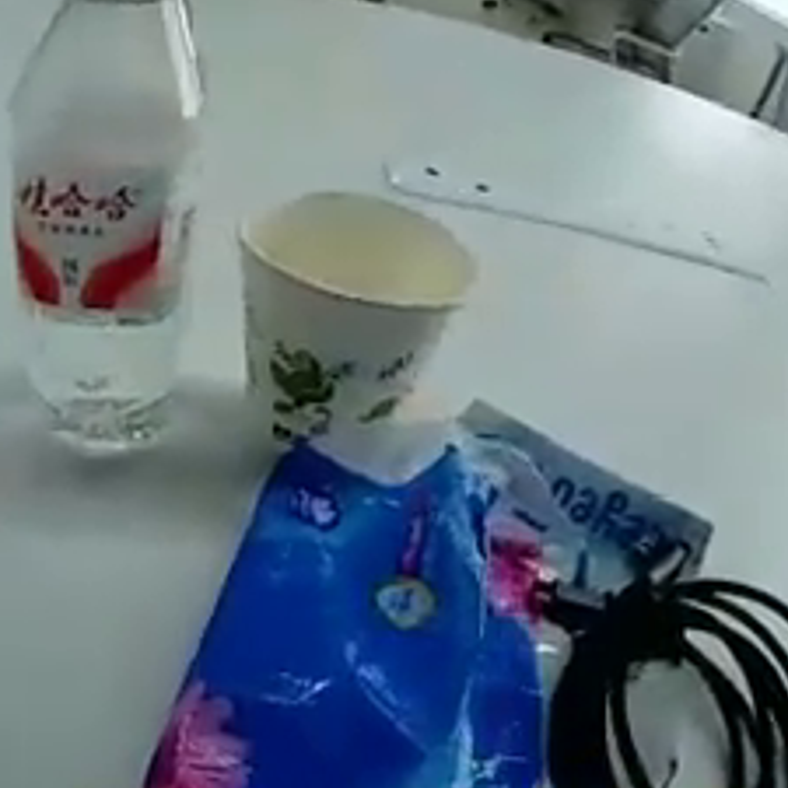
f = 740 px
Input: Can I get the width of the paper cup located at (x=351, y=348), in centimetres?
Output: 6.3 centimetres
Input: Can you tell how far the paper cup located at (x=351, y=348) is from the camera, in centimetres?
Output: 21.1 centimetres
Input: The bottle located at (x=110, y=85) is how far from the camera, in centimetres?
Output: 14.7 centimetres
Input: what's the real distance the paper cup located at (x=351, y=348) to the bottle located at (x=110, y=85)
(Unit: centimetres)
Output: 10.2 centimetres
